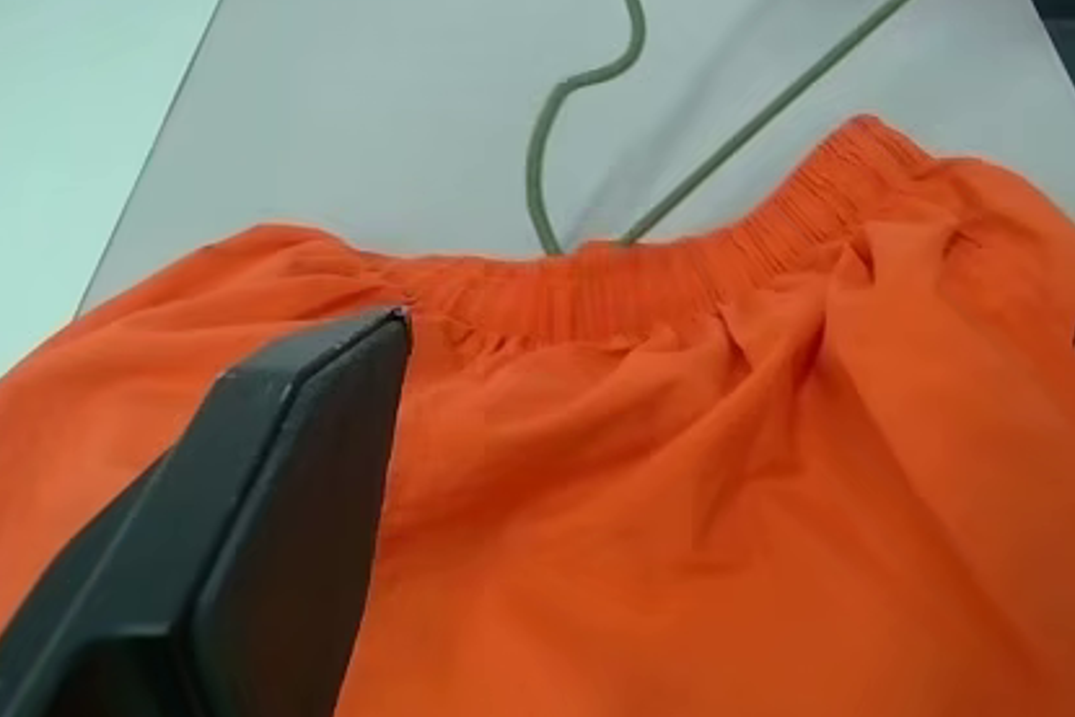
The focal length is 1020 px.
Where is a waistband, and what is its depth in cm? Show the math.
Pixel: (607, 291)
Edges: (444, 318), (923, 175)
Size in the image = √((923 − 444)² + (318 − 175)²) = 500 px
True size ≈ 14.5 cm
Depth = focal length × true size / size in the image = 1020 × 14.5 / 500 = 29.6 cm
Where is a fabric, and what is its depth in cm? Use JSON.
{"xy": [757, 562], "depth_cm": 23.5}
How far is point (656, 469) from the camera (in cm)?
24.5
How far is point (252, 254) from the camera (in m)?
0.33
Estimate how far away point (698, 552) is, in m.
0.24
